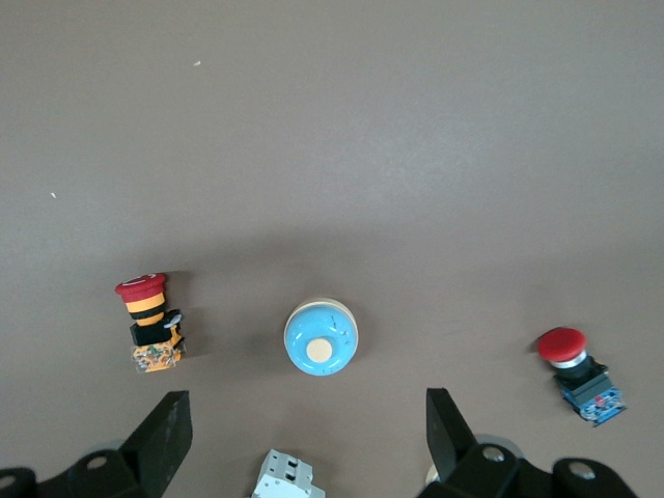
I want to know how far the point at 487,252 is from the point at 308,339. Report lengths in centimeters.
About 16.9 cm, straight-line.

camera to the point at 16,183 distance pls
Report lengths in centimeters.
I'd say 34.0 cm.

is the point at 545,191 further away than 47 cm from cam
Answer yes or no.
No.

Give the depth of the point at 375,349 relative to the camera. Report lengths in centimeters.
I'd estimate 35.8 cm.

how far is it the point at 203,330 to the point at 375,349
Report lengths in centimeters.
It comes to 15.3 cm.

